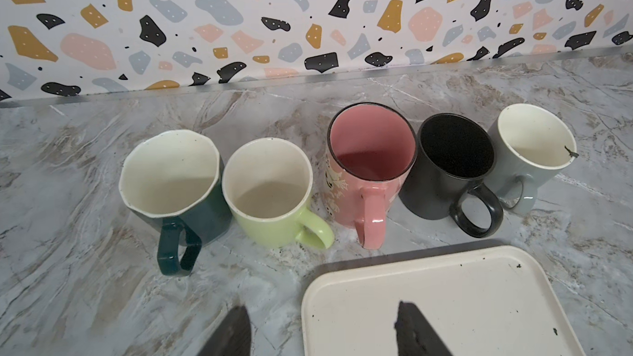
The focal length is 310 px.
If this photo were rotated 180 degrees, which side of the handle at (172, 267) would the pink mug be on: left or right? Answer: left
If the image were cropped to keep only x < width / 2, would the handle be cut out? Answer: no
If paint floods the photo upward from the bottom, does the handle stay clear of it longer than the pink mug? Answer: no
